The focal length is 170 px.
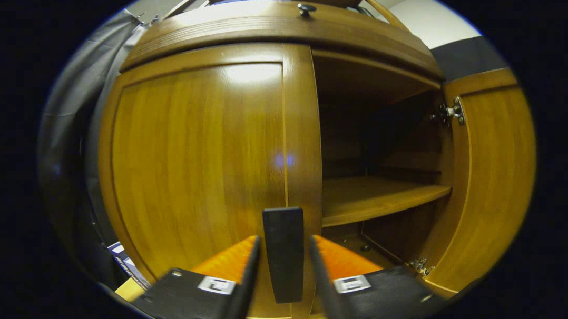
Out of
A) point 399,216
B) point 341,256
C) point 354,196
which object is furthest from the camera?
point 399,216

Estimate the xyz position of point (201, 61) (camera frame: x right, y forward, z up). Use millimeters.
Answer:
(-80, 123, 108)

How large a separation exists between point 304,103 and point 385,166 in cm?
35.3

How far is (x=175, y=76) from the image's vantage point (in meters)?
0.12

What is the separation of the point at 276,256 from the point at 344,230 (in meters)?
0.52

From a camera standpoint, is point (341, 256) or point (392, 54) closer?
point (341, 256)

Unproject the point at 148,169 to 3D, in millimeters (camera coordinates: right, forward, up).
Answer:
(-130, 123, -11)

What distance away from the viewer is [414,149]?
0.27 metres

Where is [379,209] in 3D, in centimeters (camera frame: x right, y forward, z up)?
(11.0, 16.4, -6.5)

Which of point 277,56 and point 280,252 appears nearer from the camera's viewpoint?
point 280,252

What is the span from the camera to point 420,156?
0.26 meters

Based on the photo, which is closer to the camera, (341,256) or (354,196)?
(341,256)

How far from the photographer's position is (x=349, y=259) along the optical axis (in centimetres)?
8.5

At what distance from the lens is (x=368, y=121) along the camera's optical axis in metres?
0.43

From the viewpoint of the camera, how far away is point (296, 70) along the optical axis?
0.13 metres

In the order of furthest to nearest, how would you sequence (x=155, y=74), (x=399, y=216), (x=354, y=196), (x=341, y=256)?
1. (x=399, y=216)
2. (x=354, y=196)
3. (x=155, y=74)
4. (x=341, y=256)

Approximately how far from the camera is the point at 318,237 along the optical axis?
12.8 cm

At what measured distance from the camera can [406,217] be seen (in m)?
0.29

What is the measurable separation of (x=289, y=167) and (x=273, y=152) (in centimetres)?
1.9

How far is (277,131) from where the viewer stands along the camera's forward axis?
0.446ft

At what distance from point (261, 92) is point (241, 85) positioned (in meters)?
0.02

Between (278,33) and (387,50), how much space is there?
0.445 feet

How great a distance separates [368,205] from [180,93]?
24.5cm
